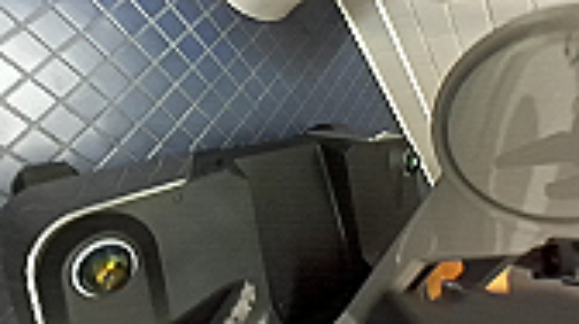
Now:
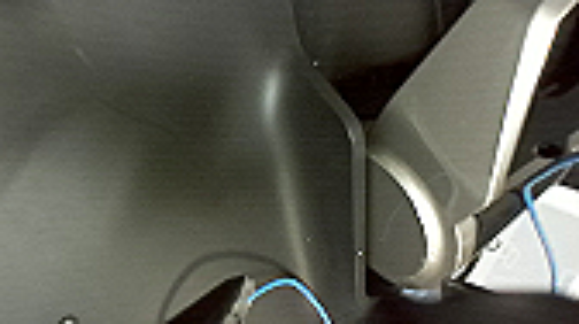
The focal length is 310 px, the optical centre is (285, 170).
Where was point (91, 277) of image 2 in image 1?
out of view
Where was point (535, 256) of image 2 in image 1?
out of view
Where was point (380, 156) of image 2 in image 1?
out of view
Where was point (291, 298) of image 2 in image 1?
out of view
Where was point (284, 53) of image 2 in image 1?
[267, 316]
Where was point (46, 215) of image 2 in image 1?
out of view
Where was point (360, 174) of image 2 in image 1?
out of view
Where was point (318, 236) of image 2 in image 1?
out of view
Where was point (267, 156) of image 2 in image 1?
out of view
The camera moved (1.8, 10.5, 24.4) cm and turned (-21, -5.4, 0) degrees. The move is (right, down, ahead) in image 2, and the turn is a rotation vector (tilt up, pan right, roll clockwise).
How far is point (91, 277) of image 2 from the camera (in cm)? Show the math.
Same point in image 1: out of view, so can't triangulate
Estimated depth ≈ 16.0 cm
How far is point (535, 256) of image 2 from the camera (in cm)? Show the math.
Same point in image 1: out of view, so can't triangulate
Estimated depth ≈ 74.9 cm
